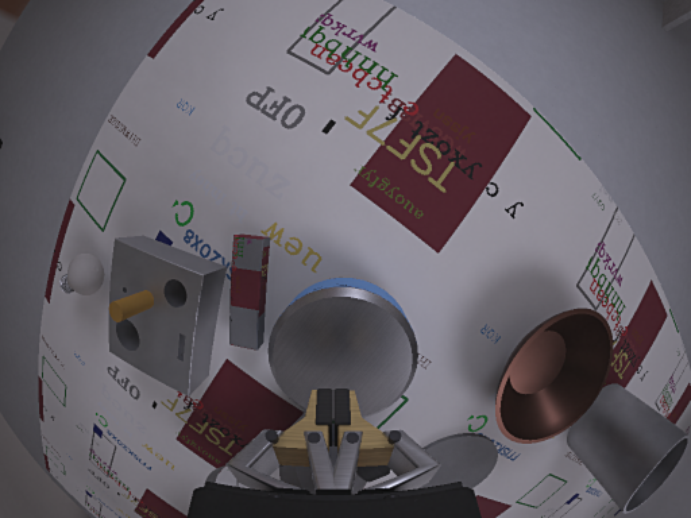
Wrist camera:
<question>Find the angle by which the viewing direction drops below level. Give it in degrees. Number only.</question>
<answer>83</answer>
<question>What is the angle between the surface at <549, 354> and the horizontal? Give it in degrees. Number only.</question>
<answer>0</answer>
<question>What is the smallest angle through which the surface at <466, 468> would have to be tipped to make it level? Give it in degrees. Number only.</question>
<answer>0</answer>
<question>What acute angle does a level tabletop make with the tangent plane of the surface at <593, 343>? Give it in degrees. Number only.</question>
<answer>55</answer>
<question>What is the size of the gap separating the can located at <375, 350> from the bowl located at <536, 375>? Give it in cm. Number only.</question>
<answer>5.7</answer>
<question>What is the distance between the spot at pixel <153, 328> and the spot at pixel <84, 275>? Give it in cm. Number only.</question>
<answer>8.2</answer>
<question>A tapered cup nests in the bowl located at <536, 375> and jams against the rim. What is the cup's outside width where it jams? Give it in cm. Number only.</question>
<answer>10.1</answer>
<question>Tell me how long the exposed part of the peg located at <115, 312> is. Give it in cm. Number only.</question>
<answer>3.1</answer>
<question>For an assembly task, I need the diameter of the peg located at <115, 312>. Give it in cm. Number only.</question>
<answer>1.2</answer>
